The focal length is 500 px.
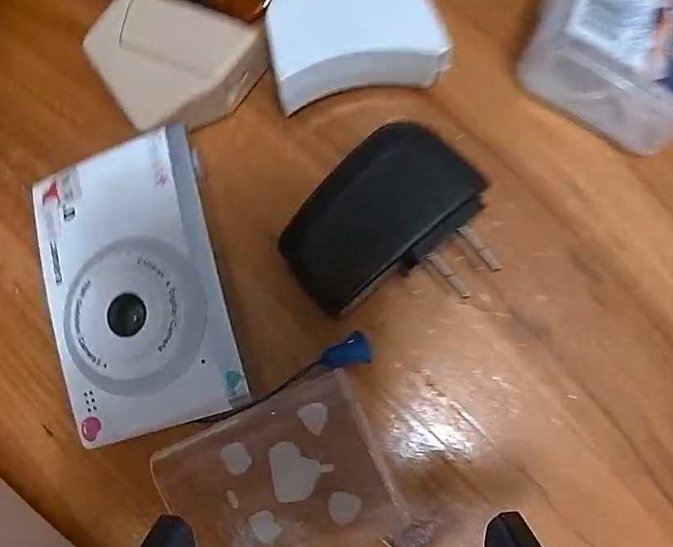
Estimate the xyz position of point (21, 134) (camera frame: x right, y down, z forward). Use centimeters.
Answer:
(-12.1, -6.2, 16.7)

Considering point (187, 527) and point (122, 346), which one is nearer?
point (187, 527)

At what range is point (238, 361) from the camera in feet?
0.425

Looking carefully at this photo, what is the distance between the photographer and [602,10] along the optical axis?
135 mm

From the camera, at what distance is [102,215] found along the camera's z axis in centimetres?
13.7

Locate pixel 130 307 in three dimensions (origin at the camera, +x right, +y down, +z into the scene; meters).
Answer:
(-0.056, 0.007, 0.130)

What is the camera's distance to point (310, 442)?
0.144 meters

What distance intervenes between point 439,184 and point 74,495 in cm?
15.2

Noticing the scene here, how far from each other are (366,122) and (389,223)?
0.049 meters

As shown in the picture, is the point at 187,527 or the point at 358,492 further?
the point at 358,492

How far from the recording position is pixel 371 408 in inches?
5.76

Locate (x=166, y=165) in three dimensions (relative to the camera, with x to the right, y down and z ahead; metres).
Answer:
(-0.049, -0.033, 0.140)

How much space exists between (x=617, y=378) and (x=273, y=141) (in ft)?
0.450

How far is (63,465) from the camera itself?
0.144m

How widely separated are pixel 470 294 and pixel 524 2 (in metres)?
0.125

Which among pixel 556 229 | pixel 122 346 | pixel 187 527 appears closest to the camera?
pixel 187 527

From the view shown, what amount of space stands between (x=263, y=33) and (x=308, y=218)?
0.066m

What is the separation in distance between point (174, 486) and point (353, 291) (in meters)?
0.083

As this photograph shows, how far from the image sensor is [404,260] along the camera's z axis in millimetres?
132

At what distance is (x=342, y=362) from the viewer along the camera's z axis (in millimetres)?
144

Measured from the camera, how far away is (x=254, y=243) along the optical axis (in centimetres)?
15.6

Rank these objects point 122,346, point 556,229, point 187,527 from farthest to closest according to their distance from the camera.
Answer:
point 556,229, point 122,346, point 187,527

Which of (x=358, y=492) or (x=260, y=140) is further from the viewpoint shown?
(x=260, y=140)
